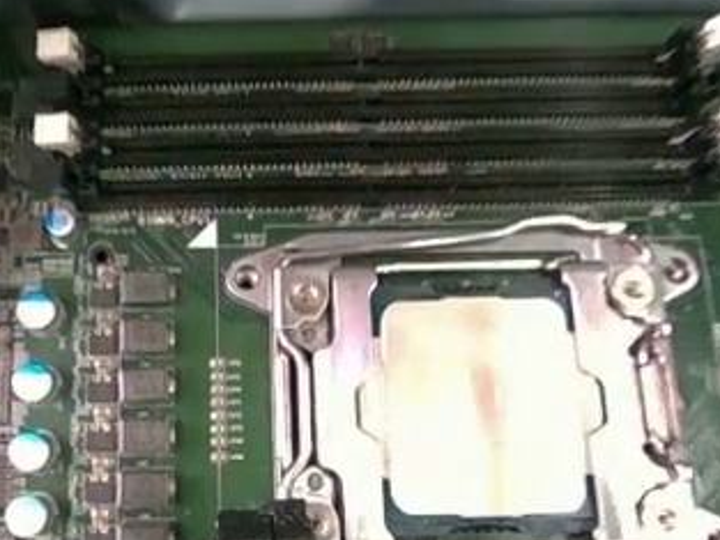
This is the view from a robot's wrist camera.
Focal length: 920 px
Operator: depth of the surface at (x=417, y=201)
A: 207 mm B: 339 mm
Robot: A
Operator: From the viewpoint of this shot, is the surface at (x=90, y=196) under 300 mm away?
A: No B: Yes
Robot: B
Operator: Looking at this photo, what's the depth of the surface at (x=123, y=382)?
A: 87 mm B: 187 mm
Robot: B
